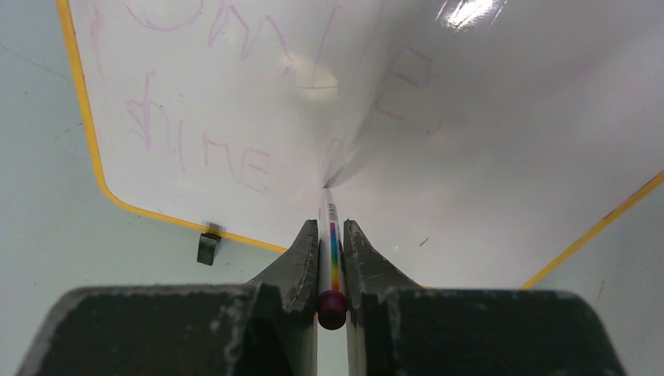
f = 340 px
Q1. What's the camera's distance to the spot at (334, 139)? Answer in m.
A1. 0.203 metres.

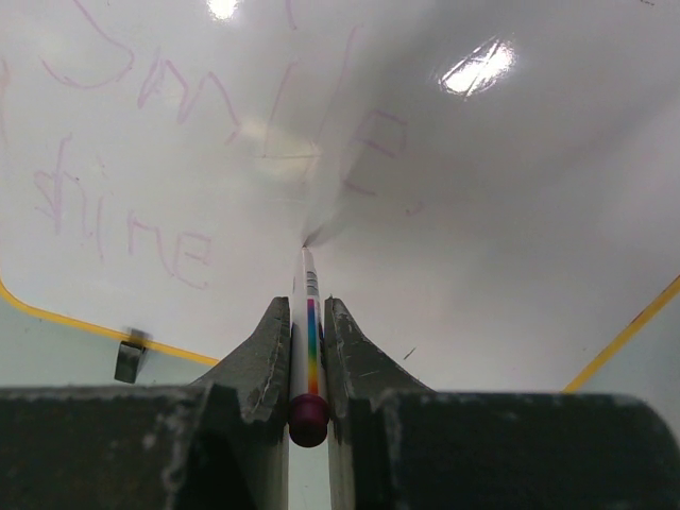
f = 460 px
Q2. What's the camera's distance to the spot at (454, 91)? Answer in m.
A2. 0.185 metres.

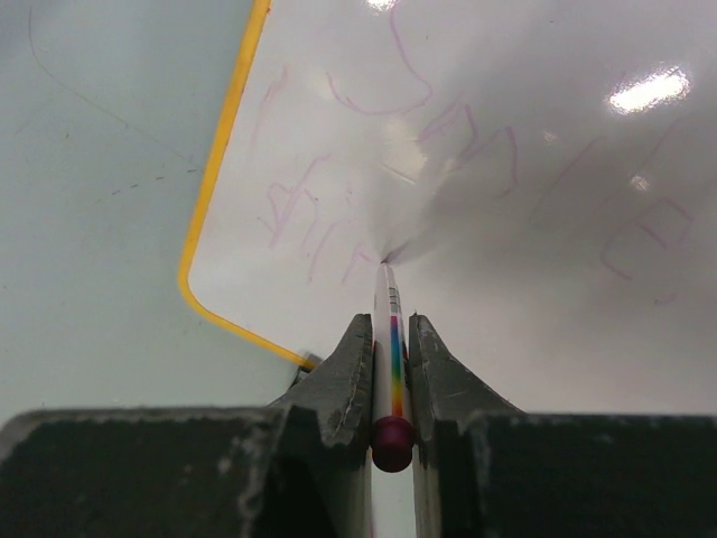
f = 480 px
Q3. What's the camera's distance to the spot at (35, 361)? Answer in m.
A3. 0.284 metres.

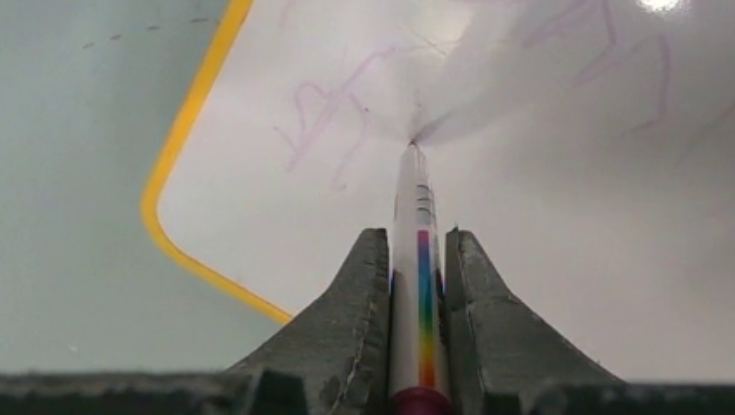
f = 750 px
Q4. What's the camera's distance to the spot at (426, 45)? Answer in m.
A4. 0.211 metres.

